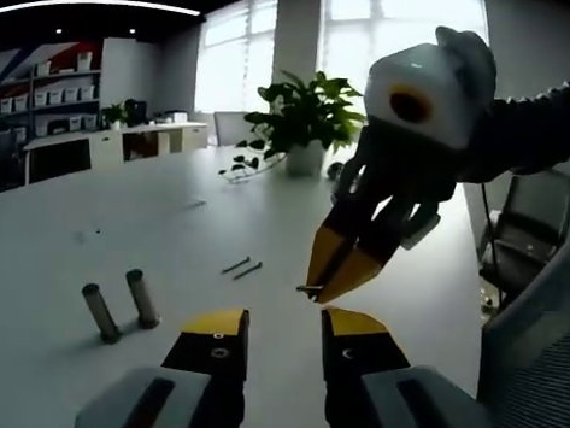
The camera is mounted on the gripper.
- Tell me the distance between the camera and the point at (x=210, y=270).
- 336 millimeters
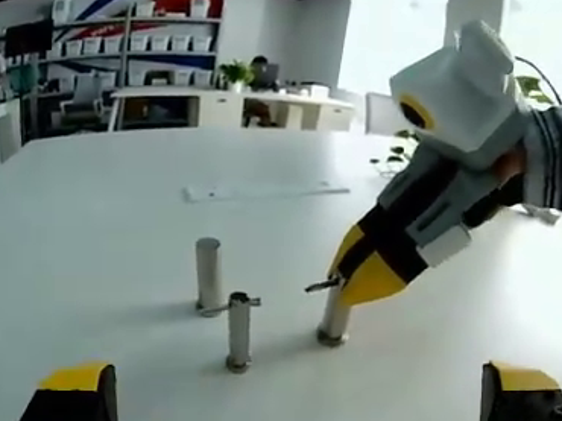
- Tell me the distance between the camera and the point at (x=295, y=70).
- 5447 millimeters
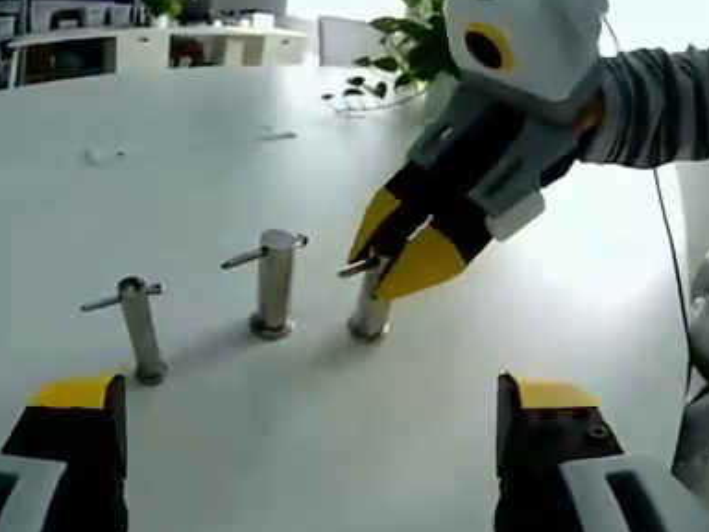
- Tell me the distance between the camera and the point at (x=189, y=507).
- 135 millimeters
